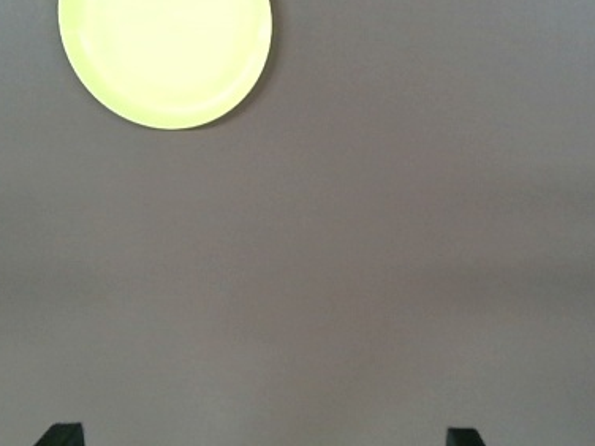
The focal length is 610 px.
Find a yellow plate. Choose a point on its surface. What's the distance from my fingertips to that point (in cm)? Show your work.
Where the fingertips would meet: at (272, 443), depth ≈ 16.4 cm
Yellow plate: at (166, 24), depth ≈ 54.6 cm
Forward = object depth - fingertip depth = 54.6 - 16.4 = 38.2 cm
Right of the fingertips ≈ -11.9 cm
Down from the fingertips ≈ -23.5 cm
Distance = √(forward² + right² + down²) = √(38.2² + (-11.9)² + (-23.5)²) = 46.4 cm
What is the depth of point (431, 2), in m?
0.541
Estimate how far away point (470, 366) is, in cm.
64.8
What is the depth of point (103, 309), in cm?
63.0
